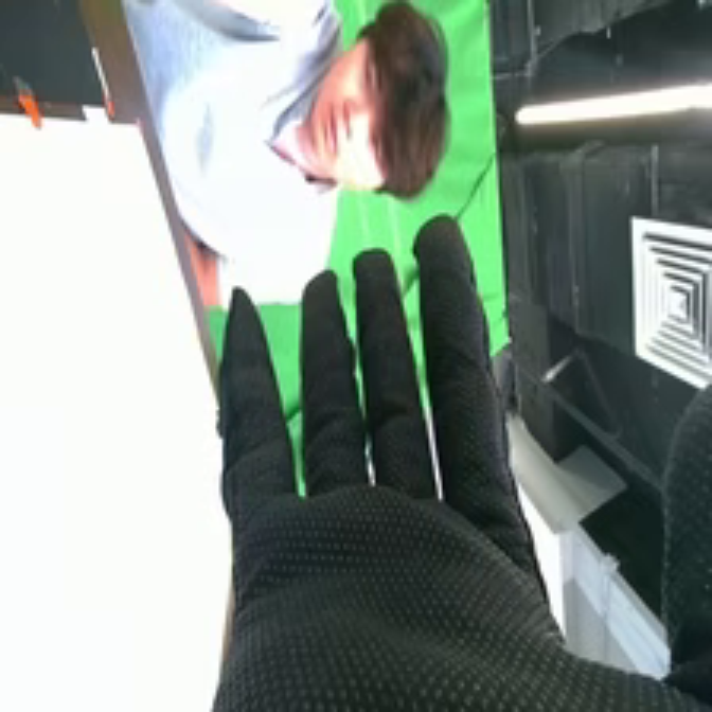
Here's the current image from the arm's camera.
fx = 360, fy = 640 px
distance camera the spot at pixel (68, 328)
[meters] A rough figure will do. 0.2 metres
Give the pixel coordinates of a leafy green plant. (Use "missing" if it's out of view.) missing
